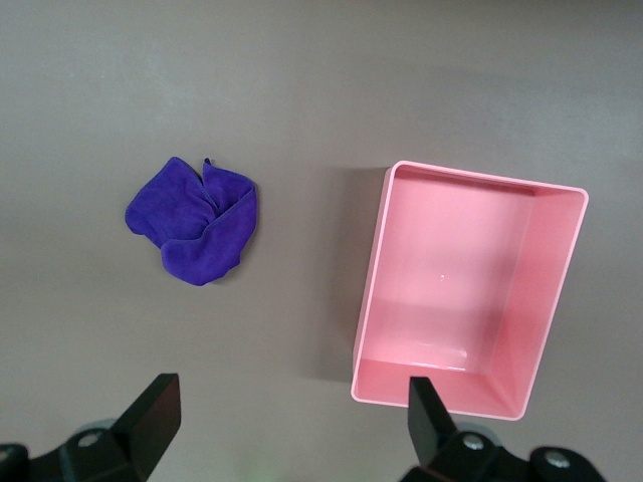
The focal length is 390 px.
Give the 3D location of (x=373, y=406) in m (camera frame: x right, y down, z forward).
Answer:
(0.081, 0.271, 0.642)

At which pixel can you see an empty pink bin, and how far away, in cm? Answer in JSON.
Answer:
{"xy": [366, 302], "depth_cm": 51.3}

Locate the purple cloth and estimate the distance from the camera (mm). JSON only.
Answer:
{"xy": [196, 220], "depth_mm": 545}

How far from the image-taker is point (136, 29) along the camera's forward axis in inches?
20.30

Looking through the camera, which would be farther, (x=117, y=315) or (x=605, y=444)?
(x=605, y=444)

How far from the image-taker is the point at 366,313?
502 millimetres

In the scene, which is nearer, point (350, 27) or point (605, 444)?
point (350, 27)

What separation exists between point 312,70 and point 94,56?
0.973 ft

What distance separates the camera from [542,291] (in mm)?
525

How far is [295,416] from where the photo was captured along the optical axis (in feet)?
2.12

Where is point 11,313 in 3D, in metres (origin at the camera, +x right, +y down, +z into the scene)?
(-0.489, 0.112, 0.603)

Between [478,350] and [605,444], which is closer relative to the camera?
[478,350]

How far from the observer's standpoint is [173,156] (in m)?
0.55

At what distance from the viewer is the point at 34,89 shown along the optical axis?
0.53 meters

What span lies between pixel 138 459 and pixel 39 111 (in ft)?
1.96

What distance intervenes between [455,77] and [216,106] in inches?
13.08

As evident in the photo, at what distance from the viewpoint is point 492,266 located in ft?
1.93

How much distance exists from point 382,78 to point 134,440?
1.712 ft

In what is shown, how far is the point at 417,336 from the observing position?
0.61 m
